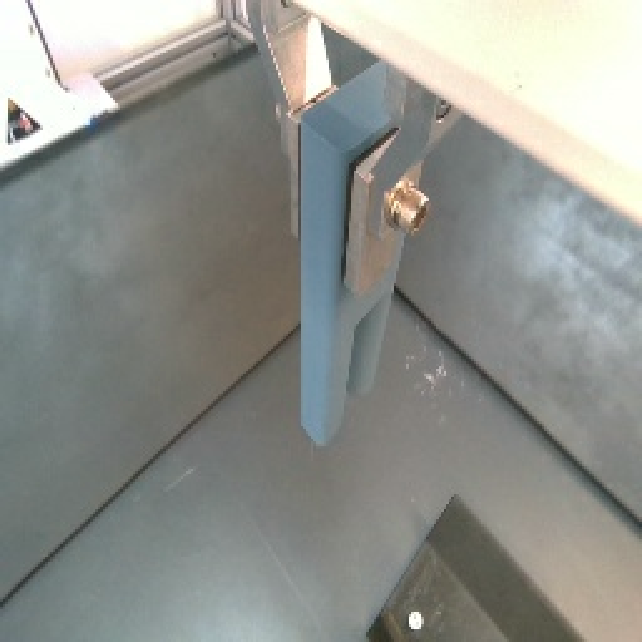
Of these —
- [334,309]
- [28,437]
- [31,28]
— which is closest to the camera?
[334,309]

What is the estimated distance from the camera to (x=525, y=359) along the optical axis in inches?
15.55

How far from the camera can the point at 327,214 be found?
13.1 centimetres

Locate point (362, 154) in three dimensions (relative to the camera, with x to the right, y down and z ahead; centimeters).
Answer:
(1.5, -3.9, 12.1)

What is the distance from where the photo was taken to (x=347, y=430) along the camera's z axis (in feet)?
1.28

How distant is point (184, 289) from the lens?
373mm

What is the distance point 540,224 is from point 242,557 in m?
0.37

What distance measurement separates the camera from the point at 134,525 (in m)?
0.34

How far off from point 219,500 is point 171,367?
0.10 meters

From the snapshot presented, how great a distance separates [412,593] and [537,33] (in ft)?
1.06

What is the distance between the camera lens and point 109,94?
0.72 meters

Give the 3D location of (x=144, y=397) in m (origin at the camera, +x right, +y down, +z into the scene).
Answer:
(-0.155, 0.051, 0.358)

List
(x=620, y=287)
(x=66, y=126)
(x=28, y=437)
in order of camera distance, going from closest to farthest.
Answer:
1. (x=28, y=437)
2. (x=620, y=287)
3. (x=66, y=126)

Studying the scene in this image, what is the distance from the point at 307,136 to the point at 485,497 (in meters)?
0.33

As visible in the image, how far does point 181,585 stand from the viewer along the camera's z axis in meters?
0.32

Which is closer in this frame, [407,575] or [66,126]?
[407,575]

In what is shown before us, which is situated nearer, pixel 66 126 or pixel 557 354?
pixel 557 354

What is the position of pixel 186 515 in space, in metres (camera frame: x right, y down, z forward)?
(-0.113, 0.128, 0.349)

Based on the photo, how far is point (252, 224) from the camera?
405mm

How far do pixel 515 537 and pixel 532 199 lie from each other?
248mm

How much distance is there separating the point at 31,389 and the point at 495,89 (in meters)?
0.36

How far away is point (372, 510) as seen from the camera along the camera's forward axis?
0.35 m
